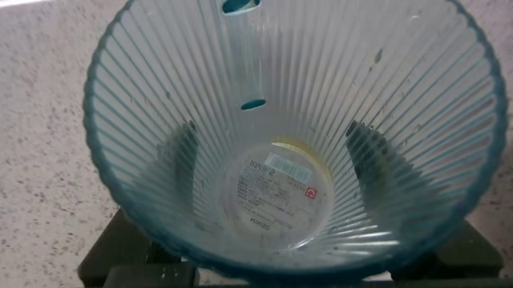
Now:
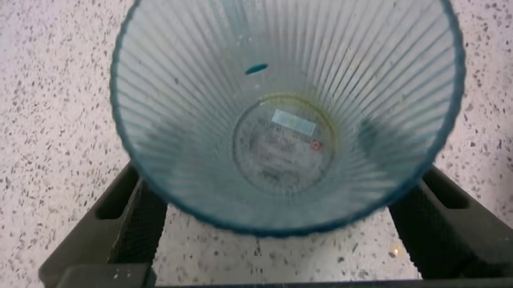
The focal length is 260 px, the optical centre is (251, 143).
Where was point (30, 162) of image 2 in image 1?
[62, 179]
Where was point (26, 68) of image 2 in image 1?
[60, 97]
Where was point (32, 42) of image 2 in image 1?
[65, 74]
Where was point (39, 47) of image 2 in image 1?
[71, 79]
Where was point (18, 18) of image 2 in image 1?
[53, 53]
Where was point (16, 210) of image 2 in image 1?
[49, 220]
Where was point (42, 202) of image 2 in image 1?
[72, 214]
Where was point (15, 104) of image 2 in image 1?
[49, 128]
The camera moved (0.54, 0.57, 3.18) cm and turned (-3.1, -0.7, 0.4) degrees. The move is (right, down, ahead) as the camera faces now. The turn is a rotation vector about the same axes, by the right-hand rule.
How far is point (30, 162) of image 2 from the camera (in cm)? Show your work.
In image 1: (62, 179)
Lens distortion: small
With the camera's turn undone = (62, 179) rotated by (3.1, 0.7, -0.4) degrees = (68, 166)
Disparity in x = 68 − 30 = 38 px
Pixels from centre = 68 − 251 = -183 px
Depth = (focal length × move right − pixels from centre × move ahead) ÷ disparity = (260 × 0.54 − (-183) × 3.18) ÷ 38 = (140.4 − (-581.94)) ÷ 38 = 722.34 ÷ 38 = 19.0 cm
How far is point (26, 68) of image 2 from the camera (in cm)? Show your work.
In image 1: (60, 97)
Lens distortion: small
With the camera's turn undone = (60, 97) rotated by (3.1, 0.7, -0.4) degrees = (62, 84)
Disparity in x = 62 − 26 = 36 px
Pixels from centre = 62 − 251 = -189 px
Depth = (focal length × move right − pixels from centre × move ahead) ÷ disparity = (260 × 0.54 − (-189) × 3.18) ÷ 36 = (140.4 − (-601.02)) ÷ 36 = 741.42 ÷ 36 = 20.6 cm
